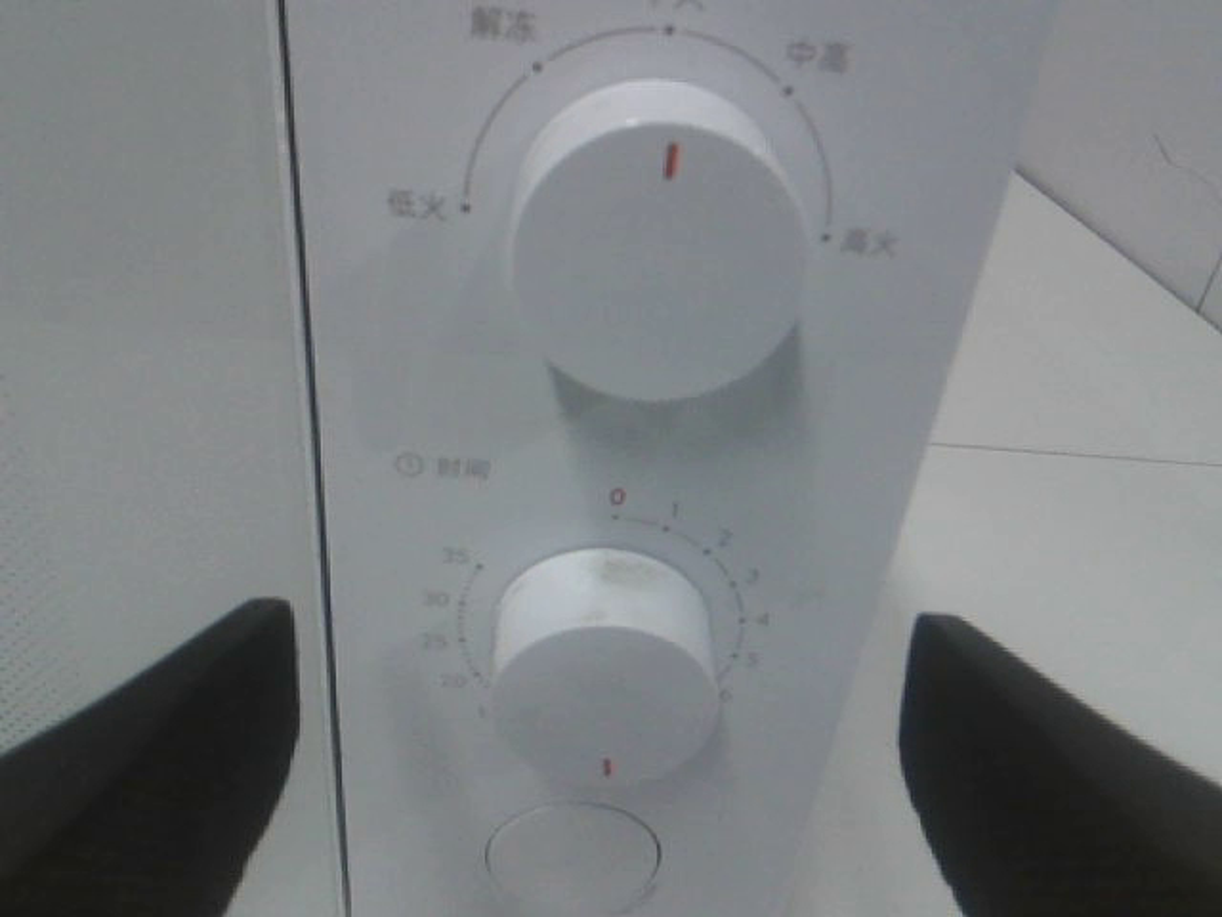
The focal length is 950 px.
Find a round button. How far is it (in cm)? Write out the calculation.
Location: (575, 862)
Edges: (485, 859), (659, 859)
Size in pixels = 659 - 485 = 174 px
True size ~ 3.5 cm
Distance = focal length * true size / size in pixels = 950 * 3.5 / 174 = 19.1 cm
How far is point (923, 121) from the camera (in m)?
0.121
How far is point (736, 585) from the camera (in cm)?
15.7
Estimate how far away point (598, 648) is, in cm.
14.2
